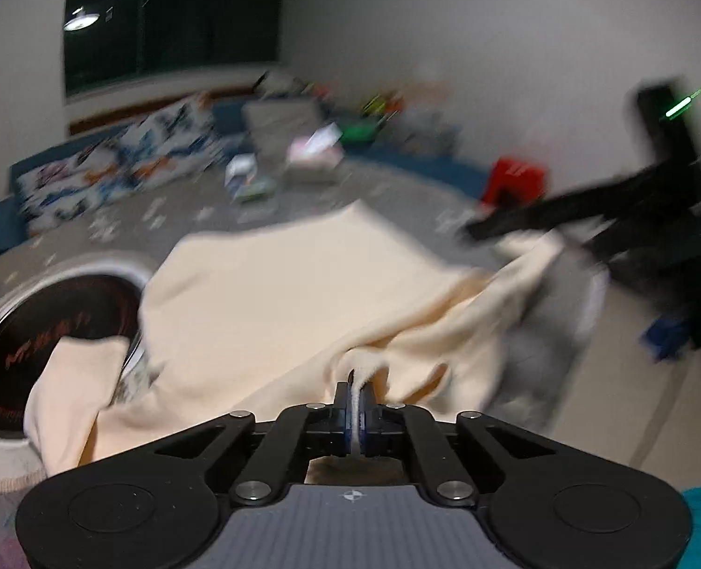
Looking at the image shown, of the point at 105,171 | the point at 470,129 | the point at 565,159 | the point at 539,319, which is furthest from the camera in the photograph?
the point at 470,129

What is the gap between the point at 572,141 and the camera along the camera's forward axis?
158.6 centimetres

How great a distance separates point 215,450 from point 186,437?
1.2cm

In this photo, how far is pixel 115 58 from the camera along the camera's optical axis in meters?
1.778

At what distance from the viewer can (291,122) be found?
7.294ft

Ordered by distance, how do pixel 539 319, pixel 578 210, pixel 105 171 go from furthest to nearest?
pixel 105 171 → pixel 539 319 → pixel 578 210

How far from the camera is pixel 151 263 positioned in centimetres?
34.7

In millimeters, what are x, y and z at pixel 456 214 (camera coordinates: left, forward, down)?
(-155, 488, -104)

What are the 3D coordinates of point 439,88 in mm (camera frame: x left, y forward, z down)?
(-591, 2026, -1335)

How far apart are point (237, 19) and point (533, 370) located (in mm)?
3457

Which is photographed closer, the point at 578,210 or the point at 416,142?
the point at 578,210

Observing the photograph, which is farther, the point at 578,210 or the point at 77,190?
the point at 77,190

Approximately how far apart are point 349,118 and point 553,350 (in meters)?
2.487

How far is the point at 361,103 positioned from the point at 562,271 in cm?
252.7

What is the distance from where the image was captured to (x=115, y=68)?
182.2cm

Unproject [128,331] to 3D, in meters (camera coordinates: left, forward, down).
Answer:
(0.196, 0.259, 0.038)

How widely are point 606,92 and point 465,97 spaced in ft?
3.032

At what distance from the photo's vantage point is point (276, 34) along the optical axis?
8.840 ft

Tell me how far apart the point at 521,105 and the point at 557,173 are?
0.469 m

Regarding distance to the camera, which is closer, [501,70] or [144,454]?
[144,454]

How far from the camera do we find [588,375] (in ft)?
3.768

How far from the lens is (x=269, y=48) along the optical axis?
2.725m

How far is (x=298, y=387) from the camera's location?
19.0 cm
